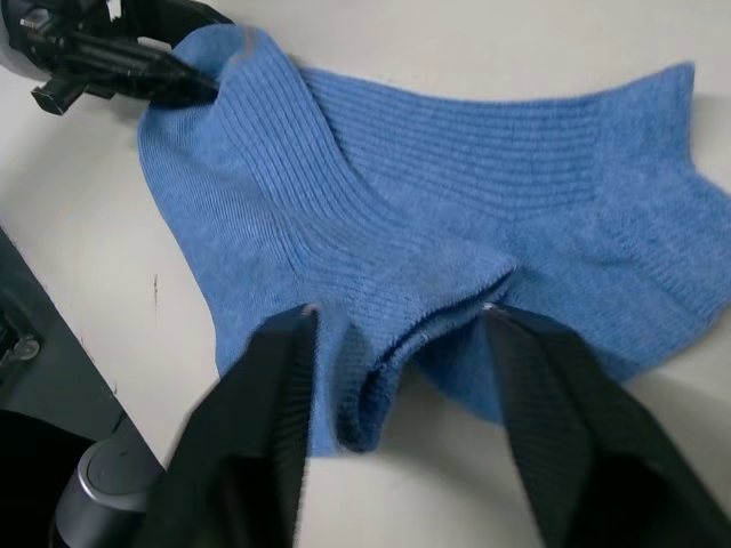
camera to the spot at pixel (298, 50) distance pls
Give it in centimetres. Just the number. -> 20.5
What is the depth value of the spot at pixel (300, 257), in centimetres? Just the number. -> 13.9
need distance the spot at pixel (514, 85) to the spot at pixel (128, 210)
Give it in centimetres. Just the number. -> 18.9
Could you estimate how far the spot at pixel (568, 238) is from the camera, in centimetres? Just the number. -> 11.4
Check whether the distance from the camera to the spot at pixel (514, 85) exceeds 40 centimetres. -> No
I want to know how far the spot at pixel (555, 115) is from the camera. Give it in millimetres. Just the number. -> 125
